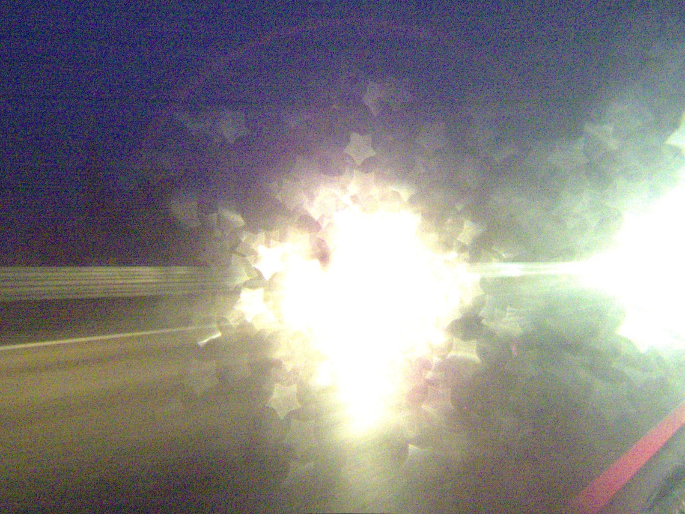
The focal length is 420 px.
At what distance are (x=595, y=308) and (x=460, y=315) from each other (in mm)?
4377

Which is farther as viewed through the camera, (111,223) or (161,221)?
(161,221)

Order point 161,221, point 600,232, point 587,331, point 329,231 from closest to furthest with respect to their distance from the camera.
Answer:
point 587,331
point 161,221
point 329,231
point 600,232

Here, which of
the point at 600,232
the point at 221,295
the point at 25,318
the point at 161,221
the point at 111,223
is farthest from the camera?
the point at 600,232

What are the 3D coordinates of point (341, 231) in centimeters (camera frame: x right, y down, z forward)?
(-8, -125, 2208)

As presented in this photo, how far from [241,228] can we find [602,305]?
1338 cm

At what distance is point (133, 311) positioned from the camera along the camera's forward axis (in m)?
10.8

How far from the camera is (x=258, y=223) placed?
17.4 meters

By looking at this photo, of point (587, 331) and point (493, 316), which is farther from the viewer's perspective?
point (493, 316)

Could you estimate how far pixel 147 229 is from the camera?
15800mm

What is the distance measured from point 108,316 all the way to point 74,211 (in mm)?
4399

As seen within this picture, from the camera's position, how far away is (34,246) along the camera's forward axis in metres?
10.4

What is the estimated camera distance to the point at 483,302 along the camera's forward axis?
42.6 feet

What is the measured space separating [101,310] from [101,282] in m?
0.67

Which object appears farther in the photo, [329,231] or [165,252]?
[329,231]

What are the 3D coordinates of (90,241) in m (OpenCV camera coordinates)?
(-7.92, -0.47, 13.50)

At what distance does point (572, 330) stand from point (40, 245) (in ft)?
46.3

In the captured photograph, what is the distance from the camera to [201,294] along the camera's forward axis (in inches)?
492

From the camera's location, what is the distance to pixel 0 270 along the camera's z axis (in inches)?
366

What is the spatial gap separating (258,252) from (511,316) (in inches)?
416

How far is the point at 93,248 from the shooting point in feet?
44.8

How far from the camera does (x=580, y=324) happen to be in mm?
9095

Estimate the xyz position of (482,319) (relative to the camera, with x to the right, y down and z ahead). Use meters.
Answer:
(3.21, 1.37, 9.73)
